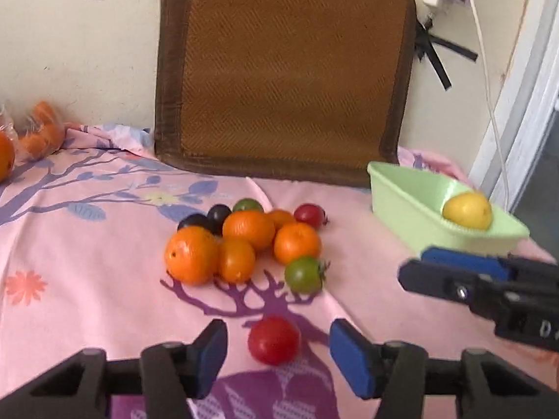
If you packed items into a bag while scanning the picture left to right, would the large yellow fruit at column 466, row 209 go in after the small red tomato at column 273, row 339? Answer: yes
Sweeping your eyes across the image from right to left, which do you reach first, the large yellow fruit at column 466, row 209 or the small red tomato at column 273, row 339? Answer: the large yellow fruit
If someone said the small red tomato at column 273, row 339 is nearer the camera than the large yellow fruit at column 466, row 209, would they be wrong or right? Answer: right
